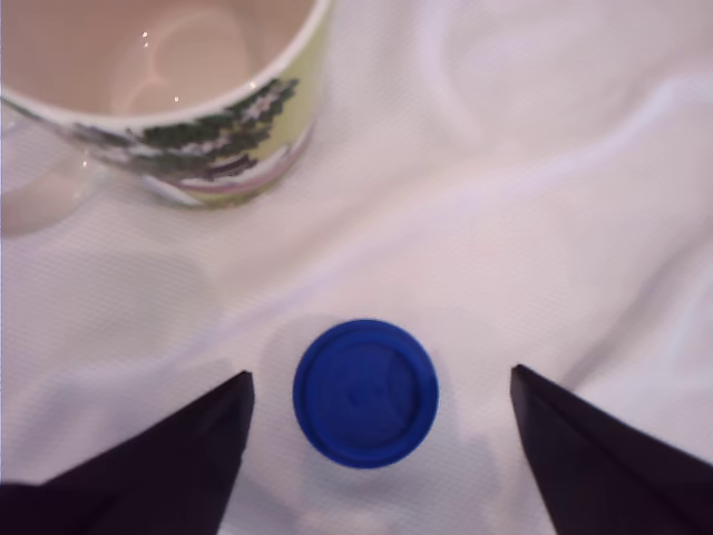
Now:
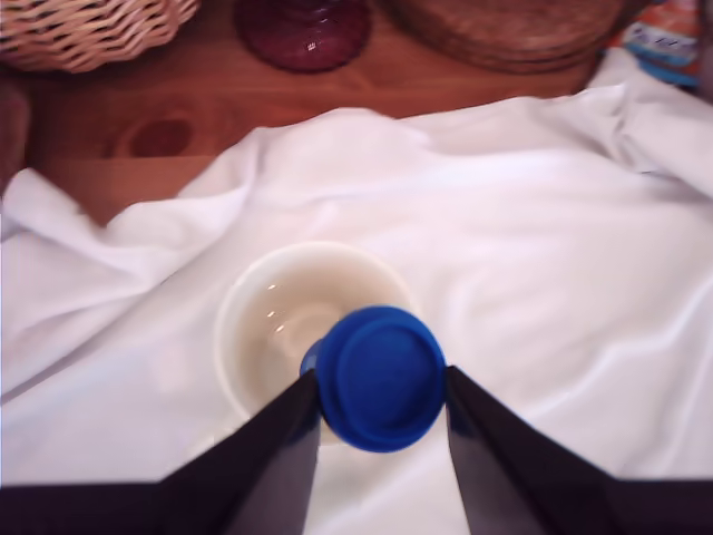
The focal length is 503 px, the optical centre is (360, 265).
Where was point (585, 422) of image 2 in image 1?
[634, 214]
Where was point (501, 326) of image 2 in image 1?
[524, 78]
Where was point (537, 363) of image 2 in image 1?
[572, 132]
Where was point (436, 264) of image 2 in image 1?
out of view
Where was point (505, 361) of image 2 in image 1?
[525, 127]
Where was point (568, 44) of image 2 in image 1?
out of view
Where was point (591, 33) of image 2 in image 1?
out of view
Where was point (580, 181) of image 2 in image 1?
out of view
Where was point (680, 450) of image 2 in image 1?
out of view
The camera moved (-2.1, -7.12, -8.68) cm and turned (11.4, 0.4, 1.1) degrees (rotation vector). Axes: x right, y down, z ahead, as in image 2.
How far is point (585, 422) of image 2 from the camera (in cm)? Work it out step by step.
In image 1: (634, 214)
Lens distortion: small
With the camera's turn undone = (634, 214) rotated by (-11.4, -0.4, -1.1) degrees = (629, 309)
Parallax in y = 309 - 422 = -113 px
Pixels from centre = 309 - 265 = 44 px
Depth = (focal length × move down - pixels from centre × move ahead) / parallax = (503 × (-7.12) - 44 × (-8.68)) / (-113) = (-3581.36 - (-381.92)) / (-113) = -3199.44 / (-113) = 28.3 cm
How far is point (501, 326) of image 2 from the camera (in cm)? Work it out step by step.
In image 1: (524, 78)
Lens distortion: small
With the camera's turn undone = (524, 78) rotated by (-11.4, -0.4, -1.1) degrees = (509, 183)
Parallax in y = 183 - 326 = -143 px
Pixels from centre = 183 - 265 = -82 px
Depth = (focal length × move down - pixels from centre × move ahead) / parallax = (503 × (-7.12) - (-82) × (-8.68)) / (-143) = (-3581.36 - 711.76) / (-143) = -4293.12 / (-143) = 30.0 cm
